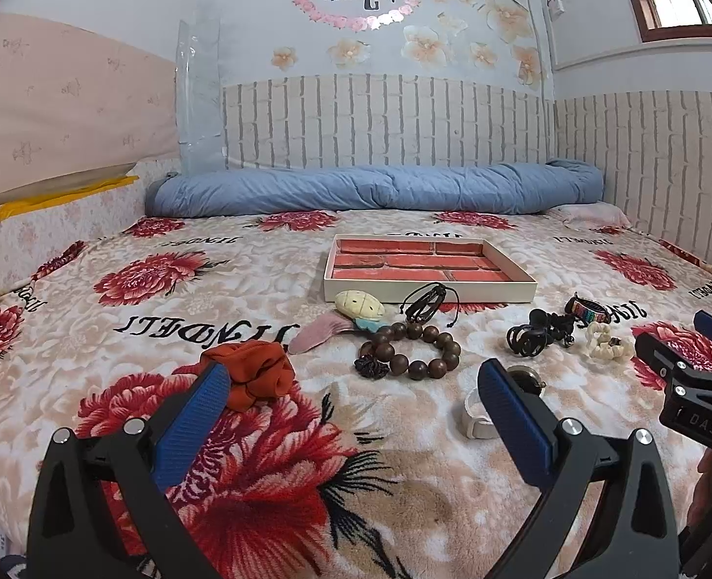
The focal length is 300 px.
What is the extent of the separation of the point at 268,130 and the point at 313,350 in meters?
1.346

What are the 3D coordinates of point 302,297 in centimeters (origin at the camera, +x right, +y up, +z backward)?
(-7.8, -1.2, -43.9)

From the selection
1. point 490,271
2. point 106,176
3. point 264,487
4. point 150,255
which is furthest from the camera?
point 106,176

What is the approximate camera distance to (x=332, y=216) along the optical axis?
990 millimetres

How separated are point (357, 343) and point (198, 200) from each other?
990mm

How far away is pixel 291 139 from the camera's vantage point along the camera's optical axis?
4.361 feet

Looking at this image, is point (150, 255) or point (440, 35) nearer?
point (150, 255)

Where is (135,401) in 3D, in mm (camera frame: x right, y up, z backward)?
(-210, -110, -218)

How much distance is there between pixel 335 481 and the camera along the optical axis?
0.172 m

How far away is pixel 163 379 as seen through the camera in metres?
0.253

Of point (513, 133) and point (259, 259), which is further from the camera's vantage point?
point (513, 133)

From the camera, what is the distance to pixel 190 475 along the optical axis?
16.0 cm

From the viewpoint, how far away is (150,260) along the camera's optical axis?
0.614m

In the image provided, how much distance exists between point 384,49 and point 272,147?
76.6 cm

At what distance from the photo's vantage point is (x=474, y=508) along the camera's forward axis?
5.65 inches

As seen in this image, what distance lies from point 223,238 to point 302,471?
70.9 centimetres

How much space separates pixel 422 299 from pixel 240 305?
253mm

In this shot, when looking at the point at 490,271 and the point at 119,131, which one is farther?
the point at 119,131

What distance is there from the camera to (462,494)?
15.5 cm

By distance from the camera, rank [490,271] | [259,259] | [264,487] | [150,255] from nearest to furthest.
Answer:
[264,487]
[490,271]
[259,259]
[150,255]

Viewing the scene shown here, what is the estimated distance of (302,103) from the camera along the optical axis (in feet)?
4.111

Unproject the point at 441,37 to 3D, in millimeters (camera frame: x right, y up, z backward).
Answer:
(447, 1286, -1103)

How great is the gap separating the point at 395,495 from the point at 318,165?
1.451m
